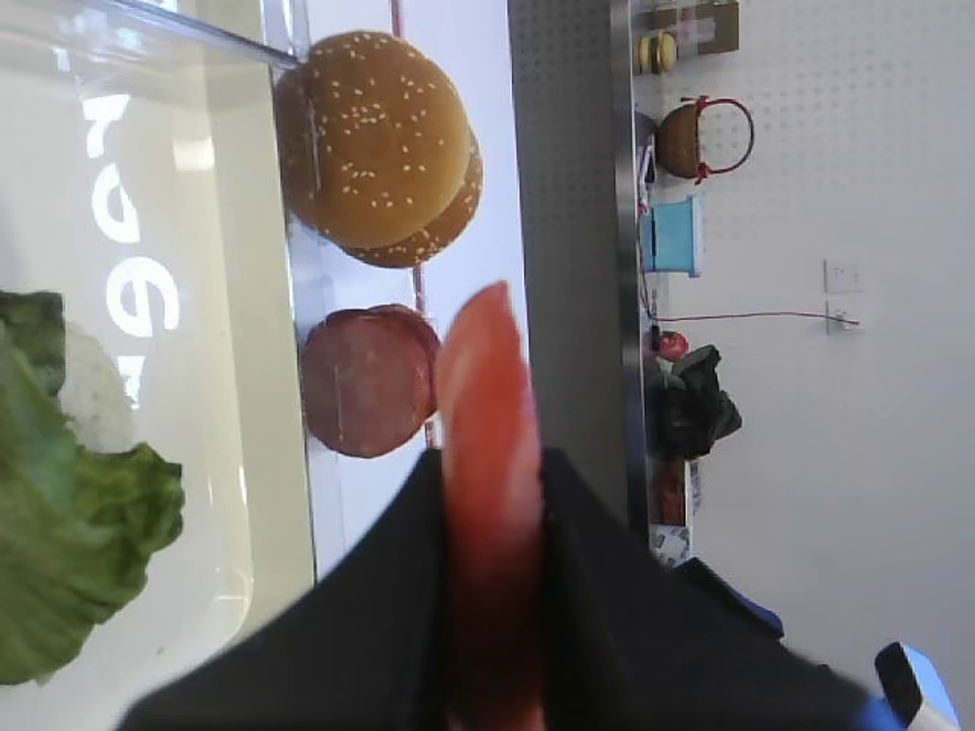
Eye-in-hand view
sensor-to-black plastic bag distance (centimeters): 167.7
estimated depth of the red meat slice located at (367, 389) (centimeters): 32.0
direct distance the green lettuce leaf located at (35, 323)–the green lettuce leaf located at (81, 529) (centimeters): 5.1
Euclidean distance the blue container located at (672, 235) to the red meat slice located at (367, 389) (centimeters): 138.5
